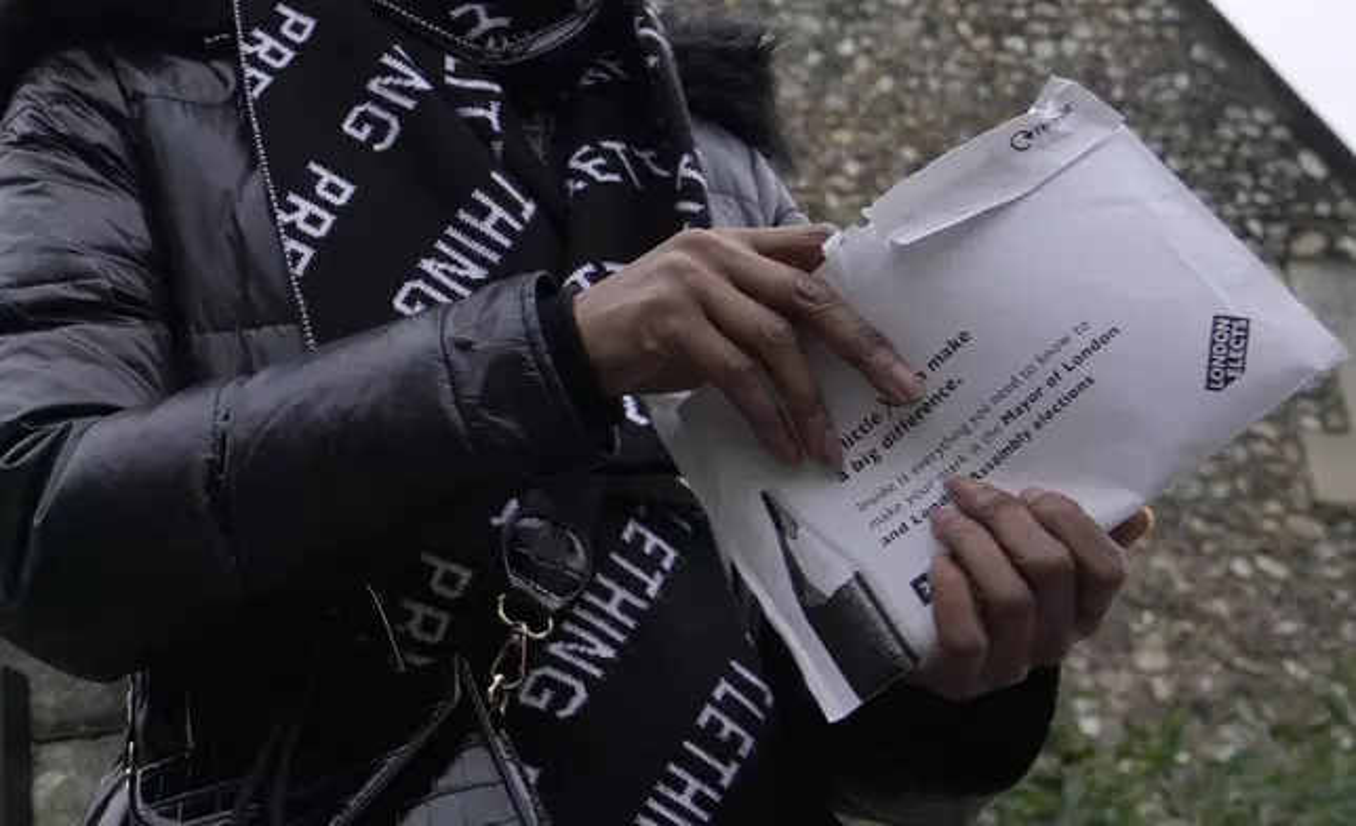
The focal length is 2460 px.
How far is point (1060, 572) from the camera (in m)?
0.919
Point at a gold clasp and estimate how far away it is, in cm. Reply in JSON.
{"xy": [512, 658], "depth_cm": 97.5}
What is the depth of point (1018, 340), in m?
0.917
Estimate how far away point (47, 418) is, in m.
0.913
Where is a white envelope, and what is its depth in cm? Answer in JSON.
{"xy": [1009, 371], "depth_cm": 92.0}
